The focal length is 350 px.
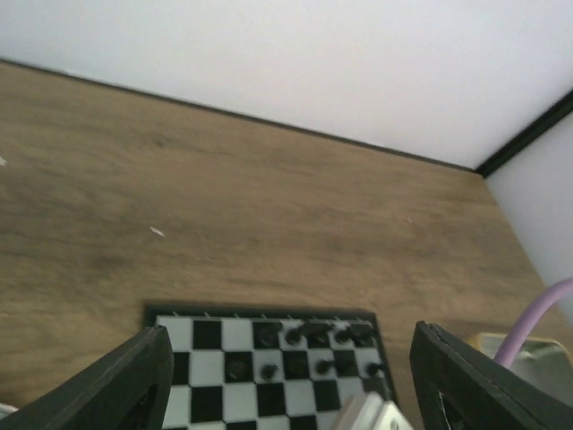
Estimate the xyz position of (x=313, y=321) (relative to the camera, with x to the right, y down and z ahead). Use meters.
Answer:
(0.028, 0.121, 0.413)

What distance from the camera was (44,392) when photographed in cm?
28.8

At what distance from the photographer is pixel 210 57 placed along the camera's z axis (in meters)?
0.531

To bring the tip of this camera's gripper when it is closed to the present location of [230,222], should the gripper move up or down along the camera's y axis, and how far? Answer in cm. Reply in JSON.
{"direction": "up", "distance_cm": 2.9}

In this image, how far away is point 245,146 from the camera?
0.559 m

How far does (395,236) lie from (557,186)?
42.7 centimetres

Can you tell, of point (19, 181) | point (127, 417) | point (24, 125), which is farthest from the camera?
point (24, 125)

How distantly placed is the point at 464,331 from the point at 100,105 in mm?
623

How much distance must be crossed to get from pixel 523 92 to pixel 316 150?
0.448 m

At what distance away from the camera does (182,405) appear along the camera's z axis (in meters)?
0.310

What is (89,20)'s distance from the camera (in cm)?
46.0

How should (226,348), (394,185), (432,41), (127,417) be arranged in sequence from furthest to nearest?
(394,185), (432,41), (226,348), (127,417)

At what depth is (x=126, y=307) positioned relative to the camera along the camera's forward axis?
0.351m

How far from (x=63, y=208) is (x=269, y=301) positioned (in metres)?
0.253

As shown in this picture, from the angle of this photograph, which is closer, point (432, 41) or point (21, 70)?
point (21, 70)

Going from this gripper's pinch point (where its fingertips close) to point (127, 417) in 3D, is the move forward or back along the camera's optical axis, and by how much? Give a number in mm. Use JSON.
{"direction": "back", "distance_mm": 20}

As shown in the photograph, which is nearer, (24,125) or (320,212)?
(24,125)

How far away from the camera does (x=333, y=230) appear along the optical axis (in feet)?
1.753

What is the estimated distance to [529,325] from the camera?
0.554 ft

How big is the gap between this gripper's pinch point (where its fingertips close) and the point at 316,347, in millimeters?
321

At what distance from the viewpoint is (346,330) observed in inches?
16.38

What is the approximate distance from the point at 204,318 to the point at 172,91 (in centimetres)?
38.3

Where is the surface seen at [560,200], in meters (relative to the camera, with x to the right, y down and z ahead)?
(0.565, -0.037, 0.726)

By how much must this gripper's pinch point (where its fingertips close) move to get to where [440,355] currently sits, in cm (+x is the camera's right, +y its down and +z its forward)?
(3.2, -0.5, -1.9)

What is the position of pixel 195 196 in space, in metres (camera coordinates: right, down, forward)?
(-0.125, -0.028, 0.464)

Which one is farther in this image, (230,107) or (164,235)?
(230,107)

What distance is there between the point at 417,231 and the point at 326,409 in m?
0.363
